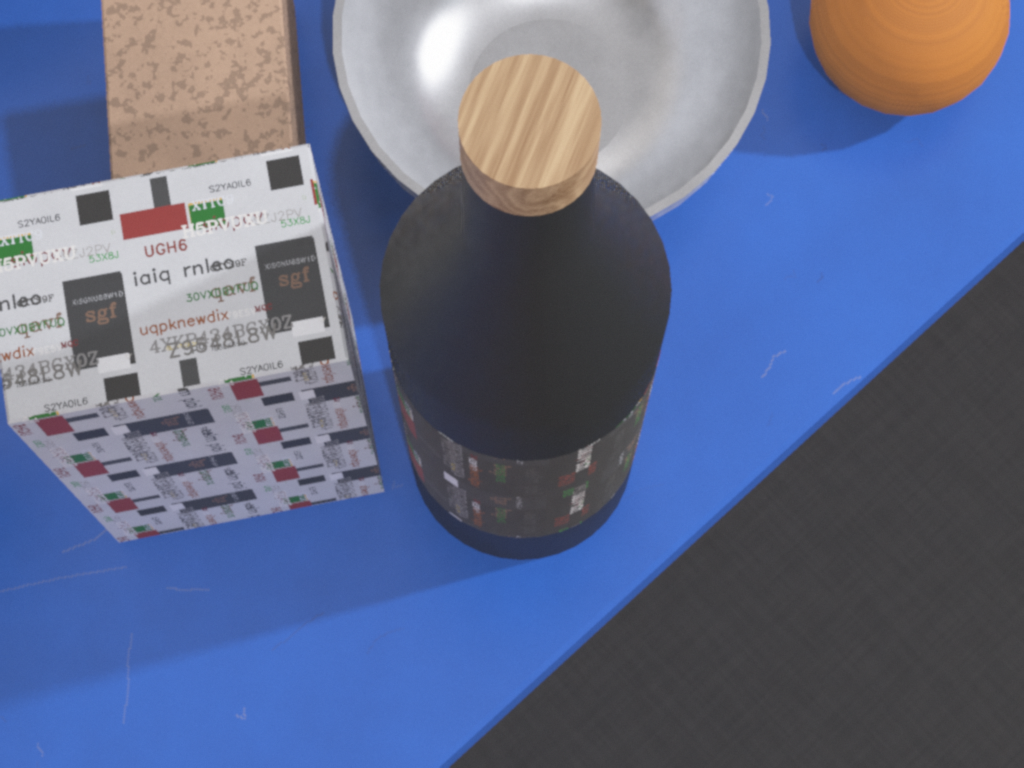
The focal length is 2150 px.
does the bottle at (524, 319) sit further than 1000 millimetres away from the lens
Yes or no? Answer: no
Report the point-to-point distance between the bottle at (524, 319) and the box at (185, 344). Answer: 107 millimetres
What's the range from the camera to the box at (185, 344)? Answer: 572 millimetres
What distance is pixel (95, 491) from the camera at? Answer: 655 millimetres
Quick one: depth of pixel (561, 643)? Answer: 721 millimetres
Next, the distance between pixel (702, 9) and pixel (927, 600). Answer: 706 millimetres
